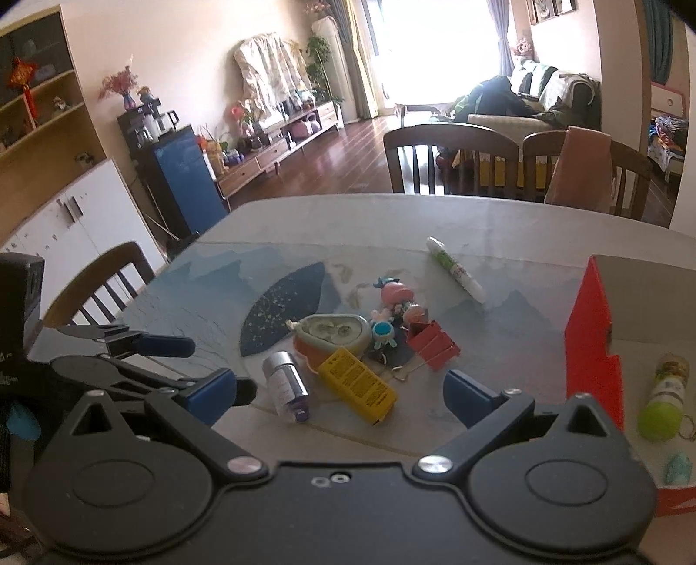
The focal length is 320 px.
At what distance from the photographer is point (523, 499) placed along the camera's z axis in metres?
0.042

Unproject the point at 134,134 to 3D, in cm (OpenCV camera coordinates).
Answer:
(-151.8, -120.9, 182.0)

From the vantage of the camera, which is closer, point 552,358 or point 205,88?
point 552,358

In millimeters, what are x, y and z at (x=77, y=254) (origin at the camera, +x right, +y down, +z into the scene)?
(-1561, -260, 1453)

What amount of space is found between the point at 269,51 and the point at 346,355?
3888mm

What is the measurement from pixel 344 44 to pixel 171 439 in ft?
16.308

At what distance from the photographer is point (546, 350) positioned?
289 mm

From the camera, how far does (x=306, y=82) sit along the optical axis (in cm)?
349.4

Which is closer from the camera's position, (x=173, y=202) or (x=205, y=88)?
(x=173, y=202)

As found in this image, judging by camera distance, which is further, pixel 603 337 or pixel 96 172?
pixel 96 172

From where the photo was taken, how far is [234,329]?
0.424m

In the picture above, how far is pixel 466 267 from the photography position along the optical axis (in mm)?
410

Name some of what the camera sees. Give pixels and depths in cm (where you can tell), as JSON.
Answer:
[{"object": "worktop", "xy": [500, 217], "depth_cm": 47.6}, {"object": "green-capped tube", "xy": [664, 402]}]

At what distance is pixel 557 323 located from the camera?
30.8 centimetres

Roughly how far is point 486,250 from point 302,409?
32.7 centimetres

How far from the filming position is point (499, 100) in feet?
5.198

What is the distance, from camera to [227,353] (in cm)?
39.2

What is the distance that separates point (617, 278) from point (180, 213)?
2447mm
